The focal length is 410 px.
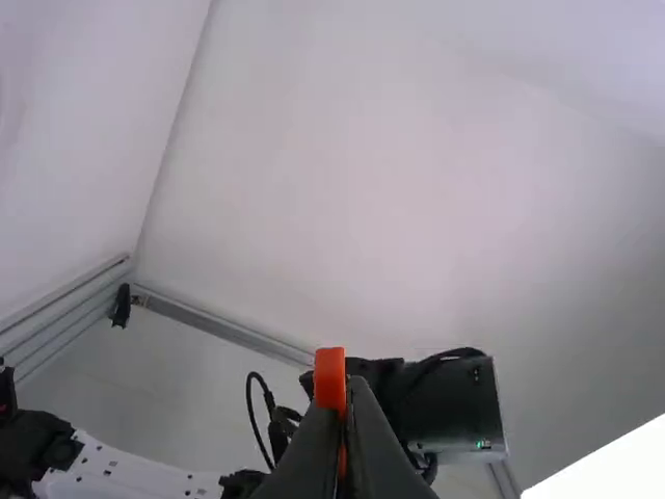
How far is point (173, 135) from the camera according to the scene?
2.897ft

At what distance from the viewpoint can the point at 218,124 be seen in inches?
34.42

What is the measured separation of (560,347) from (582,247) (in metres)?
0.260

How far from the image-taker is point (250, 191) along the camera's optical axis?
913 mm

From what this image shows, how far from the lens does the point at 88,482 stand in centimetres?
43.6

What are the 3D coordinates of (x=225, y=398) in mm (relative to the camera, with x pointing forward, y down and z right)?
(1049, 377, -300)

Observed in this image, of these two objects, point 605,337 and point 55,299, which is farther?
point 605,337

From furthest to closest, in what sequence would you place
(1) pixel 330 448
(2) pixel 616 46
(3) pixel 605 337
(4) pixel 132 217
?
(3) pixel 605 337, (4) pixel 132 217, (2) pixel 616 46, (1) pixel 330 448

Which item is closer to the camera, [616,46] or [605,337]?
[616,46]

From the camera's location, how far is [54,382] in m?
1.045

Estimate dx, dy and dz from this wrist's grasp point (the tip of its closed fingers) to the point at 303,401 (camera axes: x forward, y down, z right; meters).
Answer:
(0.950, 0.348, -0.098)

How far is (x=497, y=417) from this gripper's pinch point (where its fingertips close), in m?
0.171

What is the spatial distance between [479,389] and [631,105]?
89.3cm

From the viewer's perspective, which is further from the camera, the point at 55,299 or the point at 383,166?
the point at 383,166

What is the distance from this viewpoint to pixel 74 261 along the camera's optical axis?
706 millimetres

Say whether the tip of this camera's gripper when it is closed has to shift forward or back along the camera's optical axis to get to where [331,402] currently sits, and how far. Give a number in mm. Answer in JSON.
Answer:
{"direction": "back", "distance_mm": 18}

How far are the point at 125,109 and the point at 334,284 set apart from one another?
0.556m

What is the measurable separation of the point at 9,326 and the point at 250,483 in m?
0.427

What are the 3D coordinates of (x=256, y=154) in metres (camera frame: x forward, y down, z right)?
(0.890, -0.217, -0.188)

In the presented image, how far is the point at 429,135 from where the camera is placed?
877mm

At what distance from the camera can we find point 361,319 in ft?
3.285

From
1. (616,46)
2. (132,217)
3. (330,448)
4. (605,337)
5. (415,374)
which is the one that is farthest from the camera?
(605,337)

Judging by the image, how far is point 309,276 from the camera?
0.970 metres

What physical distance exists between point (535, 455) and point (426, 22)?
111.9cm

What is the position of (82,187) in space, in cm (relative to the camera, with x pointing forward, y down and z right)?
(64.1, -10.5, -41.3)

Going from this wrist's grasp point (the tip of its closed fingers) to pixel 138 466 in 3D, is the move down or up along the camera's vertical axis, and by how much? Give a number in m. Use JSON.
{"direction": "down", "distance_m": 0.209}

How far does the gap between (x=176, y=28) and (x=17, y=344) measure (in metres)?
0.583
